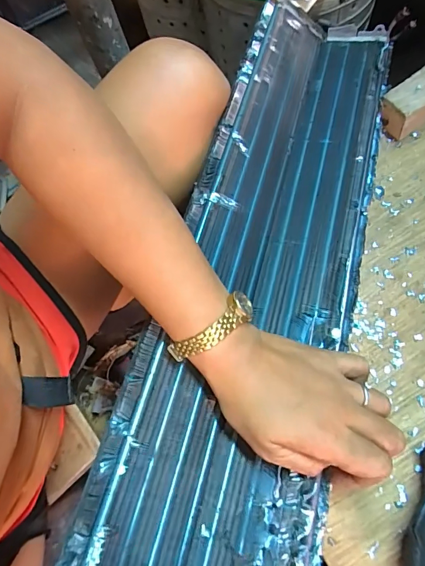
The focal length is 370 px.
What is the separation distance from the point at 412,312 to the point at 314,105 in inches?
9.58

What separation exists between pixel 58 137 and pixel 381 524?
0.338 metres

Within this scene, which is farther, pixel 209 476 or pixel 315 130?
pixel 315 130

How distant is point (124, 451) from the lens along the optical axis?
26.3cm

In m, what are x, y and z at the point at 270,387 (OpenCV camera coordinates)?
(0.039, 0.068, 0.259)

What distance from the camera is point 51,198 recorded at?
23.1 cm

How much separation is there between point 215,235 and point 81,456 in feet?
1.168

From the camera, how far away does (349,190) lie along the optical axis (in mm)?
351

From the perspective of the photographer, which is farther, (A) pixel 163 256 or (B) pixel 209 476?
(B) pixel 209 476

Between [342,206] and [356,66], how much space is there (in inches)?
7.58

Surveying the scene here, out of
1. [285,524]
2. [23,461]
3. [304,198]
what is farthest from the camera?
[304,198]

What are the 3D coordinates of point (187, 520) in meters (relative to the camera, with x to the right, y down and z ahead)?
(-0.018, 0.163, 0.276)

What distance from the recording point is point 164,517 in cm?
27.0

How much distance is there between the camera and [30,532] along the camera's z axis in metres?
0.401

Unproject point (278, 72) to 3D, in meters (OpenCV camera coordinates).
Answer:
(0.073, -0.234, 0.386)

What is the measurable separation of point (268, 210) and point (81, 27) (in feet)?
1.295

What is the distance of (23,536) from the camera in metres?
0.391

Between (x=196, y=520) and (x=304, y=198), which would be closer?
(x=196, y=520)

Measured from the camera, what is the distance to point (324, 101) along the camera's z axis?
0.400 metres

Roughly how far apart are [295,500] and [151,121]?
31.5 centimetres

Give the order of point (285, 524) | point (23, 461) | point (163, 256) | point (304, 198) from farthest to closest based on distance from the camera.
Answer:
point (304, 198) → point (23, 461) → point (285, 524) → point (163, 256)

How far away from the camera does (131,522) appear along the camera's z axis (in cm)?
25.8

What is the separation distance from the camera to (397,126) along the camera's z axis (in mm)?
379
